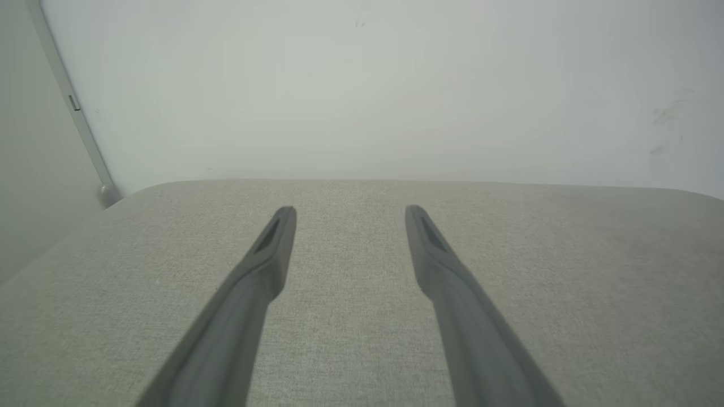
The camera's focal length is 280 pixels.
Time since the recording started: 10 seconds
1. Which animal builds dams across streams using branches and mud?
The beaver
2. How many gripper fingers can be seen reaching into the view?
There are two gripper fingers in view.
3. From the camera's point of view, is the point at <327, 170> more than 0.99 metres away?
No.
4. What is the true 3D distance from the point at <93, 374> to the spot at <87, 139> (m)?
0.740 metres.
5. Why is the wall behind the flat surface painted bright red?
It isn't red; it's whitish
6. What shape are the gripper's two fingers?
Long and tapering
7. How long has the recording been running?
10 seconds
